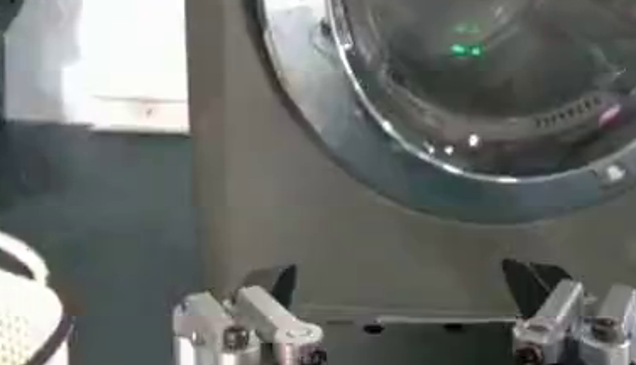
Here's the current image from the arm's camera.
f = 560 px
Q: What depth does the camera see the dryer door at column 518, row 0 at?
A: 59.8 cm
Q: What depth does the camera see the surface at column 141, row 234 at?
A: 102.3 cm
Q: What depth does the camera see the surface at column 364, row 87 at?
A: 54.4 cm
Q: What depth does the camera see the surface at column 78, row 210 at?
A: 107.3 cm
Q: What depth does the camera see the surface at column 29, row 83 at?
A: 129.5 cm
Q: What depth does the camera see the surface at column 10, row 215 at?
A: 104.4 cm
